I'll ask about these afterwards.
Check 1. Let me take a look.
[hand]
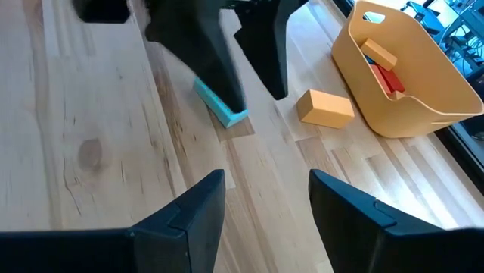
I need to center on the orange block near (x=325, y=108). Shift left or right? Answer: Right.
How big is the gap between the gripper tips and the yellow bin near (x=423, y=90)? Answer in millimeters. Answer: 391 mm.
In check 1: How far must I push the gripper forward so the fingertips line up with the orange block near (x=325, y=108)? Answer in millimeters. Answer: 182 mm.
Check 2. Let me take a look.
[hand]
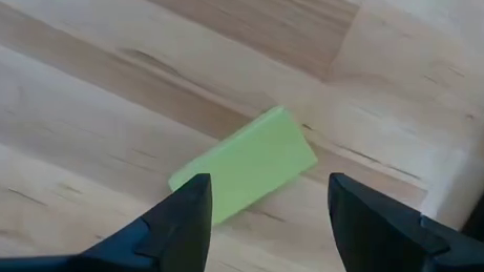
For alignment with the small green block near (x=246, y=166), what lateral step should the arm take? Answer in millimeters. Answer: Left 9 mm.
